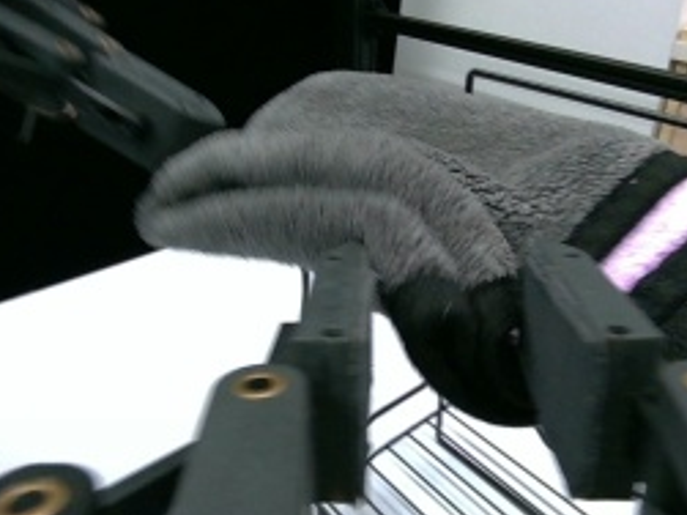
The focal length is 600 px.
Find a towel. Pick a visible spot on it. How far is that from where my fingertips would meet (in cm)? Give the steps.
Where the fingertips would meet: pixel (442, 283), depth ≈ 11.2 cm
Towel: pixel (395, 162), depth ≈ 15.0 cm
Forward = object depth − fingertip depth = 15.0 − 11.2 = 3.8 cm
Right of the fingertips ≈ -0.9 cm
Down from the fingertips ≈ -2.8 cm
Distance = √(forward² + right² + down²) = √(3.8² + (-0.9)² + (-2.8)²) = 4.8 cm
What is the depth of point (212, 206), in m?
0.17
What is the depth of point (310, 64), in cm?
168.3
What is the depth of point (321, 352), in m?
0.07
